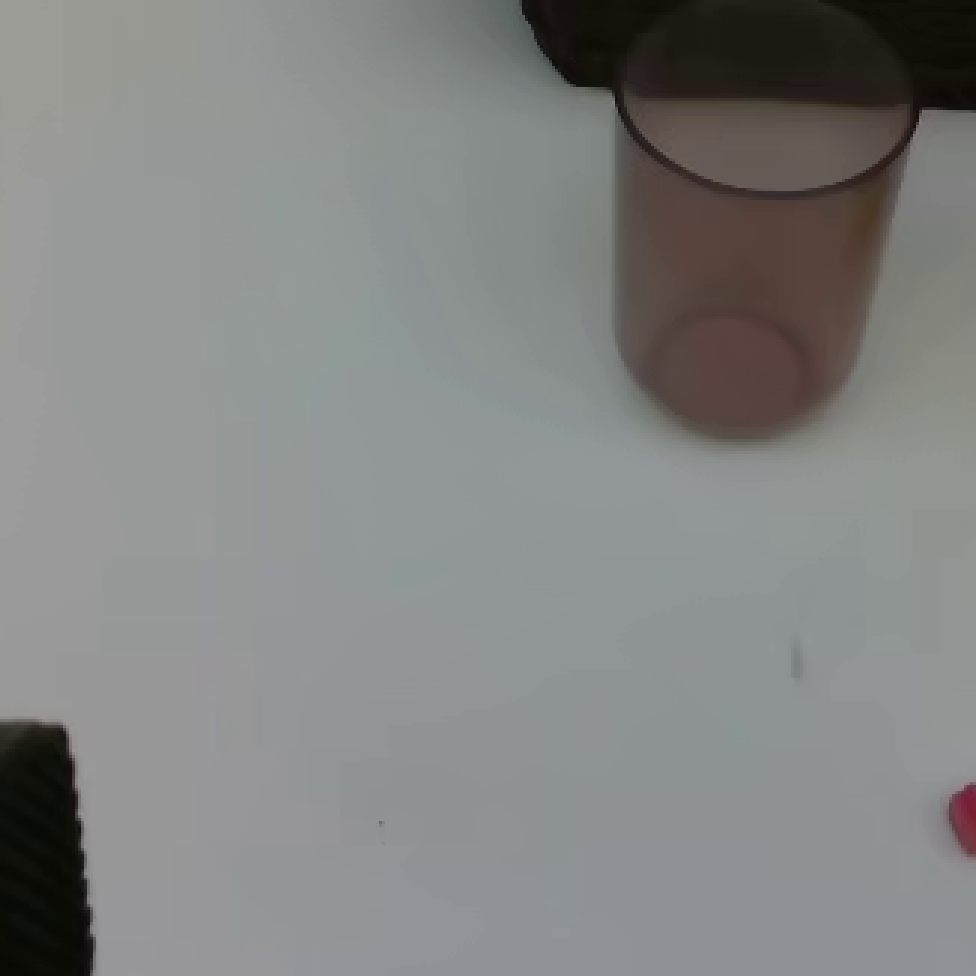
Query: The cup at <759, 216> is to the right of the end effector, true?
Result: Yes.
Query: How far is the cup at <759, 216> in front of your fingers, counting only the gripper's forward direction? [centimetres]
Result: 25.9 centimetres.
